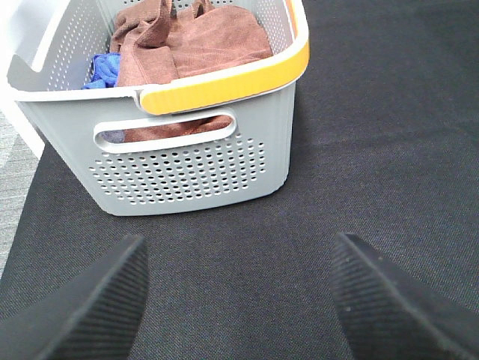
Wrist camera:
**What lateral and vertical jog brings the TCP onto the line toward the blue cloth at x=103, y=69? Answer in m.**
left: 0.172 m, then up: 0.014 m

**How far forward until the jaws are level with the blue cloth at x=103, y=69? Answer in m.**
0.406 m

**gripper pushed 0.1 m where it points... still short of the grey perforated basket at x=195, y=166? Reply YES or NO.**
YES

**Does the grey perforated basket at x=195, y=166 lie on the left-hand or right-hand side of the gripper?**
left

